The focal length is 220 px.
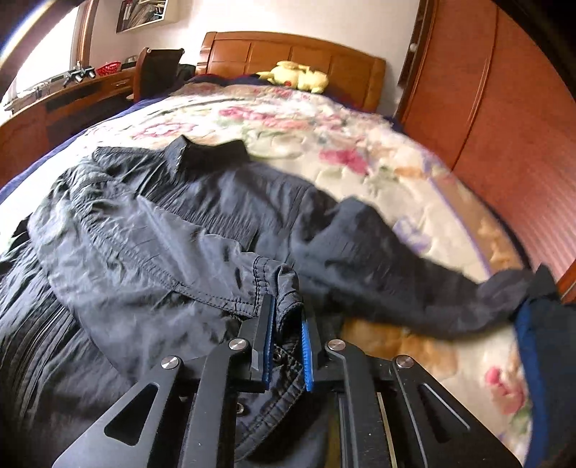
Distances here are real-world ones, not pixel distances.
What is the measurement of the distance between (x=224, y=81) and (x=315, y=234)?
147.5 centimetres

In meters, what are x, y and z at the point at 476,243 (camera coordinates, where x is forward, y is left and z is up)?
(0.319, -0.352, 0.005)

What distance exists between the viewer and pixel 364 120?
1005mm

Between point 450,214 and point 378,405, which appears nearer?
point 378,405

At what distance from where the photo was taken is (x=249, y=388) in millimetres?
63

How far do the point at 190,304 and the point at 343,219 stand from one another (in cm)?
16.5

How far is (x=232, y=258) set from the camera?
0.167 m

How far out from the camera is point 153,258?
0.589ft

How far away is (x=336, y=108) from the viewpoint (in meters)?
1.071

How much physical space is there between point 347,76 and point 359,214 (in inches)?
62.31

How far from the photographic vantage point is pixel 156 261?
0.582 ft

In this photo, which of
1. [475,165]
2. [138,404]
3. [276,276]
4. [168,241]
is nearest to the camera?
[138,404]

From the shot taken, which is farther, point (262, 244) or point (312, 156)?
point (312, 156)

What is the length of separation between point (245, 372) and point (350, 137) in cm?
77.5

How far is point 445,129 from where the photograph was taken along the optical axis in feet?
2.380

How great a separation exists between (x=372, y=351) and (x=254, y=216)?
7.74 inches

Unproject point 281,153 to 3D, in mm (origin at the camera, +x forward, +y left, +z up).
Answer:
(476, 23, 209)

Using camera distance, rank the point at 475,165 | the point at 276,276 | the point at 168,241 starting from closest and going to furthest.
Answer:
the point at 276,276, the point at 168,241, the point at 475,165

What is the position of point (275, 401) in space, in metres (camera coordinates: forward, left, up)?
(0.118, 0.010, -0.098)

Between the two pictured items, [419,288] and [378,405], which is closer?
[378,405]

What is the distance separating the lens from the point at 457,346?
18.2 centimetres

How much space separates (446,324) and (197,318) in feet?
0.763

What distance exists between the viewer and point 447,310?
19.3 cm
